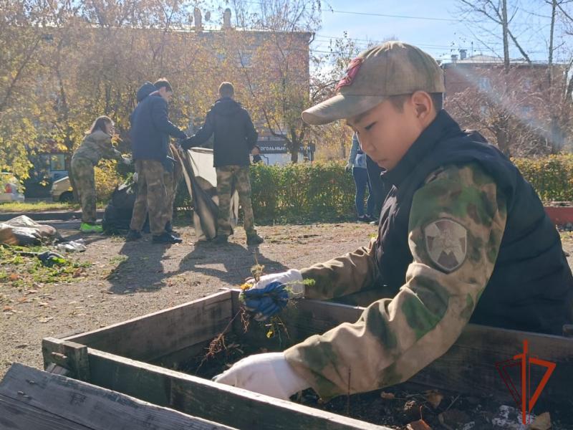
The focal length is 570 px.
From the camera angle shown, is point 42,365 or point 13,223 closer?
point 42,365

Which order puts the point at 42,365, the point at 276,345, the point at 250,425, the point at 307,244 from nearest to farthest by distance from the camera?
the point at 250,425, the point at 276,345, the point at 42,365, the point at 307,244

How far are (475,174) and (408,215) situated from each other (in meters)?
0.30

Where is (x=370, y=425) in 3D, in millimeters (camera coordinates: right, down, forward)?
(195, 487, 1315)

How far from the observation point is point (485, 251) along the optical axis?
5.58ft

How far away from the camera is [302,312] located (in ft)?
8.41

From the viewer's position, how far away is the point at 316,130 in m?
23.5

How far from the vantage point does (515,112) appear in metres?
19.1

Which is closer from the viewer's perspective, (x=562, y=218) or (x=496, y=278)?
(x=496, y=278)

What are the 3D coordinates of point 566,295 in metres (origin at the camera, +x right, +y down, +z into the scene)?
(1.04, 0.30, 2.10)

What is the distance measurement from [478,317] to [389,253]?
40 centimetres

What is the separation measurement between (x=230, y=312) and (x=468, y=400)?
118 centimetres

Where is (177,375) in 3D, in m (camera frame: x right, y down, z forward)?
(-0.33, 0.49, 1.73)

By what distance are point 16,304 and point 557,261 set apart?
5276mm

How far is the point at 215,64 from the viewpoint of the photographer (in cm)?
2309

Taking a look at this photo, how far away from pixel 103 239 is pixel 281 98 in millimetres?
14195

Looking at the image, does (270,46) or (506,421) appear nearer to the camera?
(506,421)

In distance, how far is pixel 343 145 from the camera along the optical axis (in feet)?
86.0

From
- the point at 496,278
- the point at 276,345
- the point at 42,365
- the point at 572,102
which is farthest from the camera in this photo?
the point at 572,102

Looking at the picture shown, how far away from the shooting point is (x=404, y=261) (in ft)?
7.01

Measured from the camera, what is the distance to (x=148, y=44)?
67.1ft

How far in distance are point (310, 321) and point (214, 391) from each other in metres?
0.97

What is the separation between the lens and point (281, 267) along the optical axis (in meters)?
6.98
